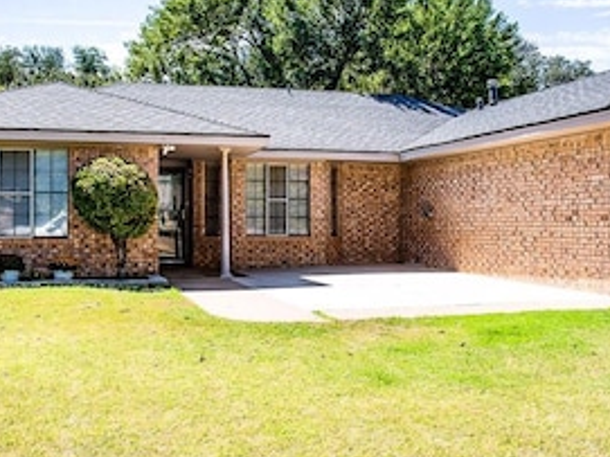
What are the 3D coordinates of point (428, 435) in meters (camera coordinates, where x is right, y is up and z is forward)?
(0.71, -1.18, 4.69)

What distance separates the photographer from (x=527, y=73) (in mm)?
54863

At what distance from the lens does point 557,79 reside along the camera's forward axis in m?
57.2

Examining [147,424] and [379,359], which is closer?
[147,424]

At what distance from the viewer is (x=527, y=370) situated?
249 inches

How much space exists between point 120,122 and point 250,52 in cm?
2170

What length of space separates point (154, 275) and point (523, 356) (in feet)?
26.6

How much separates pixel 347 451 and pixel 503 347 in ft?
10.5

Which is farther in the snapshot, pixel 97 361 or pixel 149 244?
pixel 149 244

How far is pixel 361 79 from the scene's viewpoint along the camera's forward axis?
3391 centimetres

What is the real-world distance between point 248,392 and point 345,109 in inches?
619

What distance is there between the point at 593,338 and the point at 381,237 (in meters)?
10.5

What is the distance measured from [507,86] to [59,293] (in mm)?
27281

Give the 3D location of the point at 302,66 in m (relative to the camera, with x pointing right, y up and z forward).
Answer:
(-0.10, 6.89, 33.43)

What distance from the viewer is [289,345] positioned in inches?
293

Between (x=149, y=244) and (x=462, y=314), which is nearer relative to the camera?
(x=462, y=314)

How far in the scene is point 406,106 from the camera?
868 inches

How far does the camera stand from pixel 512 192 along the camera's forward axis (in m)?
13.9

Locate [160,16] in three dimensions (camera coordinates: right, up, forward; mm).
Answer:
(-6289, 9260, 34357)

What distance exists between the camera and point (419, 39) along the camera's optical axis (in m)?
32.7

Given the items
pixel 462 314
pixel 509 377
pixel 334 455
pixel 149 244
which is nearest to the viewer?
pixel 334 455

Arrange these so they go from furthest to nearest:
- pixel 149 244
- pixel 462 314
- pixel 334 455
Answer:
pixel 149 244, pixel 462 314, pixel 334 455

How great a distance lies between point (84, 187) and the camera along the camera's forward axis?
1276 cm
